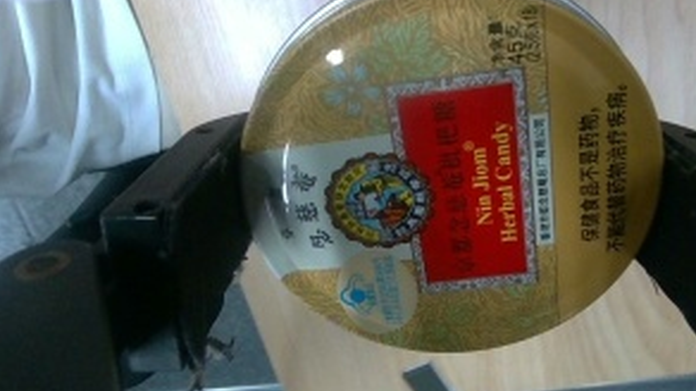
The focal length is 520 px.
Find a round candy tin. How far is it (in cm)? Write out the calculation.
Position in the image: (454, 137)
Opposite edges: (244, 160), (661, 160)
Size in pixels = 661 − 244 = 417 px
Physical size ≈ 6.7 cm
Distance = focal length × physical size / size in pixels = 520 × 6.7 / 417 = 8.4 cm
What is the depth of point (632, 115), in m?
0.079
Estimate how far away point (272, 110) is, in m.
0.080
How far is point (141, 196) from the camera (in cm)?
7.0
